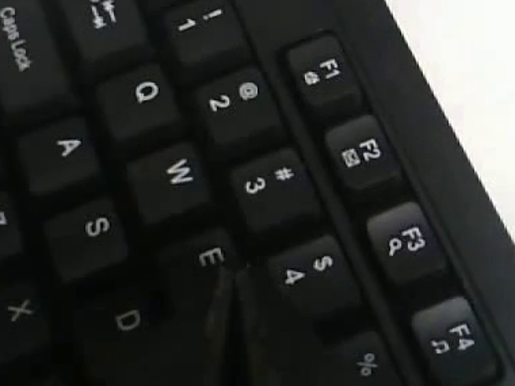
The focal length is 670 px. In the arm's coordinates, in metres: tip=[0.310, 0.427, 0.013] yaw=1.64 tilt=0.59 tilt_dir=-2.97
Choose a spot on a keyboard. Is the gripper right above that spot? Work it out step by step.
Keyboard: pixel (190, 95)
Going straight down, the gripper lands at: (234, 349)
Offset right in the image ≈ -0.009 m
Offset up in the image ≈ 0.052 m
Image right, in the arm's axes = (cos(yaw), sin(yaw)) = (cos(1.64), sin(1.64)) = (-0.069, 0.998)
Image up, in the arm's axes = (-sin(yaw), cos(yaw)) = (-0.998, -0.069)
Move = offset right × image right + offset up × image up = -0.009 × (-0.069, 0.998) + 0.052 × (-0.998, -0.069) = (-0.051, -0.013) m
New position = tip + move = (0.310, 0.427) + (-0.051, -0.013) = (0.259, 0.414) m
Distance to move = √((-0.051)² + (-0.013)²) = 0.053 m
Lined up (within 0.02 m)? 0.053 ≥ 0.02, so no
